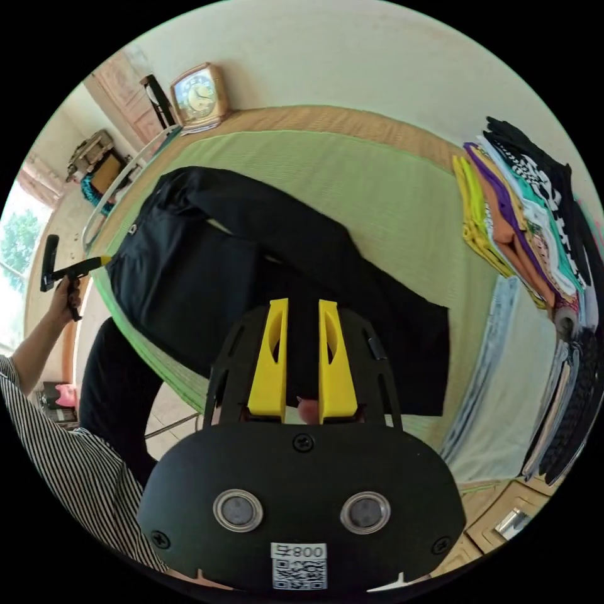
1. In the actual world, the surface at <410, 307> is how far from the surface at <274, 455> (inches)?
Approximately 9.8 in.
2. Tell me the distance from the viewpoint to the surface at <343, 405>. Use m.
Approximately 0.061 m.
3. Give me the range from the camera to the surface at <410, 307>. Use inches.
Approximately 8.9 in.
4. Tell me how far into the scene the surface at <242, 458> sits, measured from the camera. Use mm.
Approximately 39 mm.
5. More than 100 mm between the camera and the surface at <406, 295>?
Yes.
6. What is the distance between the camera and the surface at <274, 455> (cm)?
Approximately 4.1 cm.
